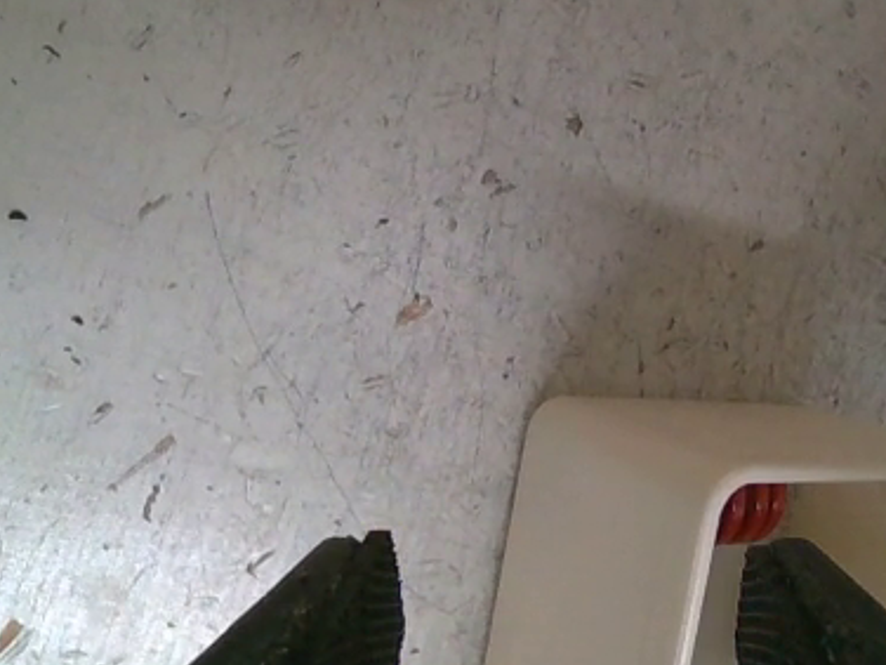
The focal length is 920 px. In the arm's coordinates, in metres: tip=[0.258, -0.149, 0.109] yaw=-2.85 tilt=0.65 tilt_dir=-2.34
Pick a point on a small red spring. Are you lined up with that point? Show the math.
Small red spring: at (755, 510)
Spot straight below the gripper: (295, 377)
Error right in the picture ≈ 0.101 m
Error up in the picture ≈ -0.044 m
Picture right, in the arm's axes = (cos(yaw), sin(yaw)) = (cos(-2.85), sin(-2.85)) = (-0.958, -0.287)
Picture up, in the arm's axes = (-sin(yaw), cos(yaw)) = (0.287, -0.958)
Move = error right * picture right + error up * picture up = 0.101 * (-0.958, -0.287) + (-0.044) * (0.287, -0.958) = (-0.109, 0.013) m
Goal = tip + move = (0.258, -0.149) + (-0.109, 0.013) = (0.149, -0.136) m
Length of the move = sqrt((-0.109)^2 + 0.013^2) = 0.110 m
Lined up (within 0.02 m)? 0.110 >= 0.02, so no
